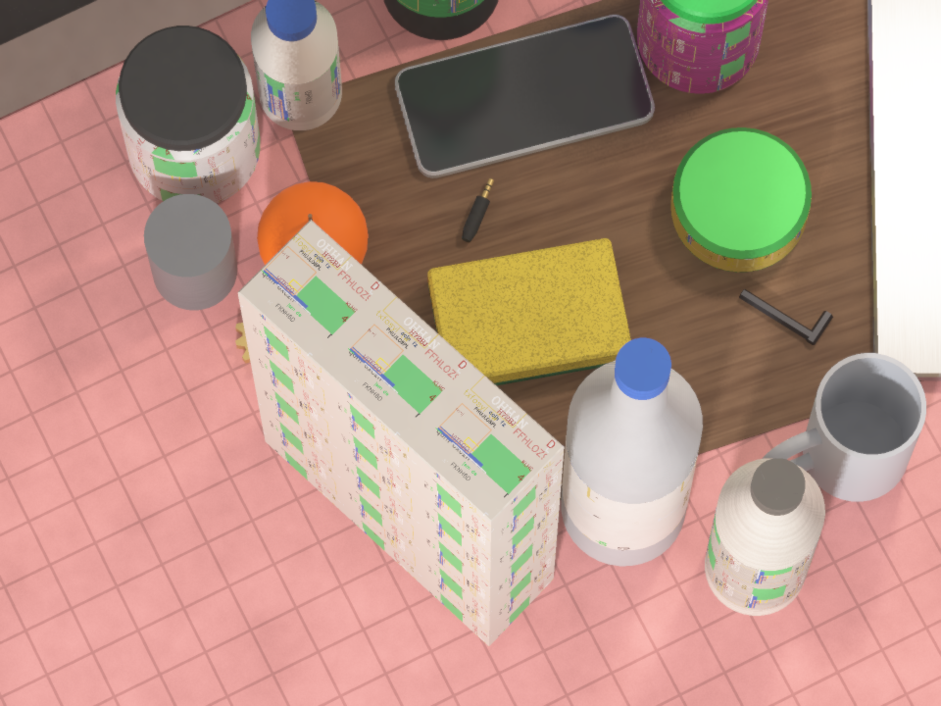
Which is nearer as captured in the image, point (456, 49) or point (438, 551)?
point (438, 551)

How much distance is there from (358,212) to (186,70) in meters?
0.139

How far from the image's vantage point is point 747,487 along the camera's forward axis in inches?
90.77

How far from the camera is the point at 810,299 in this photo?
8.235ft

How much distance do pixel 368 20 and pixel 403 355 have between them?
0.436m

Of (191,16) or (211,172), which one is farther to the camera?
(191,16)

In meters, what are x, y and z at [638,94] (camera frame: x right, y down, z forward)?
(0.105, -0.161, 2.540)

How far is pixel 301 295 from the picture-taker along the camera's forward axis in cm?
219.4

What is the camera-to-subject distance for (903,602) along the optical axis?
2456mm

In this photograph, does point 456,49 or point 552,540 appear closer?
point 552,540

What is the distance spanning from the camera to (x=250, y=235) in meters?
2.523

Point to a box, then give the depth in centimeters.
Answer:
(403, 432), 217.2 centimeters

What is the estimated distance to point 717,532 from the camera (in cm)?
235.3

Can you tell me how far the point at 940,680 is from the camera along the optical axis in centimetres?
244.3

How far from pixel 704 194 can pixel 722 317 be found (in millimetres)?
77

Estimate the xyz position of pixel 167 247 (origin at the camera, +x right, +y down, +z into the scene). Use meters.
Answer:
(-0.182, -0.063, 2.450)

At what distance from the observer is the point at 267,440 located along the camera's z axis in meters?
2.478

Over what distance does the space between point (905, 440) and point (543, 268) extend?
24.4cm
